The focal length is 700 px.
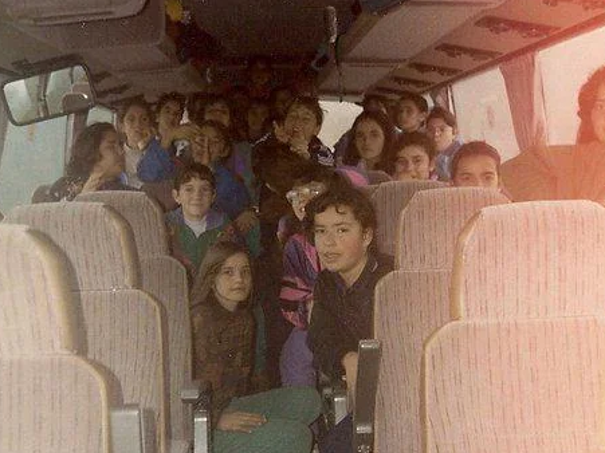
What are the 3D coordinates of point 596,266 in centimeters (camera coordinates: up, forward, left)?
(-9, 149, -63)

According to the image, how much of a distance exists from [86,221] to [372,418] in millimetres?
1052

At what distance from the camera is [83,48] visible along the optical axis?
126 inches

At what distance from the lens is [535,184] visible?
2.94 meters

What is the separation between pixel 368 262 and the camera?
2.69 meters

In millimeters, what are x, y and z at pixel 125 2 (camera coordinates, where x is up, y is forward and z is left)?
(895, 2897, 704)

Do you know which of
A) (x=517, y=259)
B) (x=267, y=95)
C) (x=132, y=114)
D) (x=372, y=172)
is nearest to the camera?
(x=517, y=259)

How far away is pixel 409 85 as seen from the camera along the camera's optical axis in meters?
5.39

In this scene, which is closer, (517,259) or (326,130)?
(517,259)

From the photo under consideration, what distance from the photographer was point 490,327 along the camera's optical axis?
153 cm

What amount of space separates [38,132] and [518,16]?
234 centimetres

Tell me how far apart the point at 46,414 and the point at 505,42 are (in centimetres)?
342

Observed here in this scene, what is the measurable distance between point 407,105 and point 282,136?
1289mm

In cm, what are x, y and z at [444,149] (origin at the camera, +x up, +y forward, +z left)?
(48, 437, -89)

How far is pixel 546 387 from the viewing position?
5.14ft

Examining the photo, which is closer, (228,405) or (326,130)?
(228,405)

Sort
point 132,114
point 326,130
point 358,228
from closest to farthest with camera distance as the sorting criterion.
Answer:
point 358,228 < point 132,114 < point 326,130

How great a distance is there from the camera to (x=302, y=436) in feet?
9.49

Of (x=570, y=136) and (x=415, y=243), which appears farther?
(x=570, y=136)

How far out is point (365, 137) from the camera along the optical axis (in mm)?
4448

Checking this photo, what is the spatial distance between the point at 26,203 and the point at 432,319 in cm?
130

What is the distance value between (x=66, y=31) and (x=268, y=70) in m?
4.26

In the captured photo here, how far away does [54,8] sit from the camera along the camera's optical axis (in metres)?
2.75
